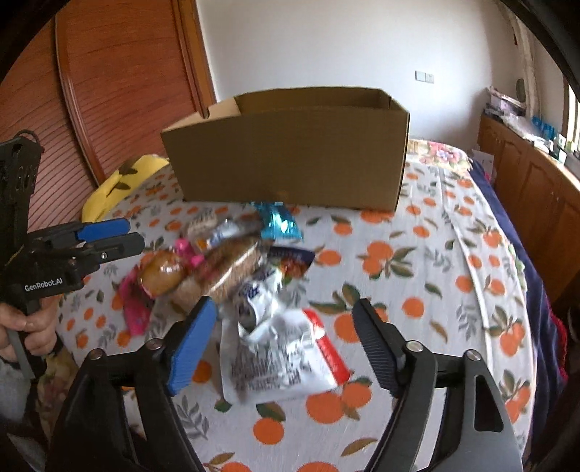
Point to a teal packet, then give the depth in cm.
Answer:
(279, 222), 20.7 cm

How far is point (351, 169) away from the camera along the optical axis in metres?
0.222

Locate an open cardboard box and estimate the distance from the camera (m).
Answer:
[290,156], 0.230 m

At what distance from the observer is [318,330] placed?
155 mm

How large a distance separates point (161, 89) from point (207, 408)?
1.165 meters

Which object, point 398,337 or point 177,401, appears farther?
point 177,401

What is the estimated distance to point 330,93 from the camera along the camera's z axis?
349 mm

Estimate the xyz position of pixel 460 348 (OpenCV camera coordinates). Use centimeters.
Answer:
(14.1, 8.6, 12.0)

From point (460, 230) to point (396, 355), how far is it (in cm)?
23.2

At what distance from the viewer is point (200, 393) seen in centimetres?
13.0

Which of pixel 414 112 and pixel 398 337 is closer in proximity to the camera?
pixel 398 337

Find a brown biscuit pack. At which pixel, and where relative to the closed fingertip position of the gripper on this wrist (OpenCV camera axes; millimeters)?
(231, 268), offset (-43, -14, 47)

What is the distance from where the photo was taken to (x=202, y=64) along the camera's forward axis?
1497mm

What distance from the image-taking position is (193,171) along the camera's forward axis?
0.280 m

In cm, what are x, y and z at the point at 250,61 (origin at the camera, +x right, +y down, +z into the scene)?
(-30.2, -160.0, 151.2)

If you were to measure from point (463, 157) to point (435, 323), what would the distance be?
121.4 cm

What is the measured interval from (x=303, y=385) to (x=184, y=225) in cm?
24.8

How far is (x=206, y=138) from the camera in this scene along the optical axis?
0.770 feet

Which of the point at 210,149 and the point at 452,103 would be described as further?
the point at 452,103

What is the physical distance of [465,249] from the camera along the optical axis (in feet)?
0.616
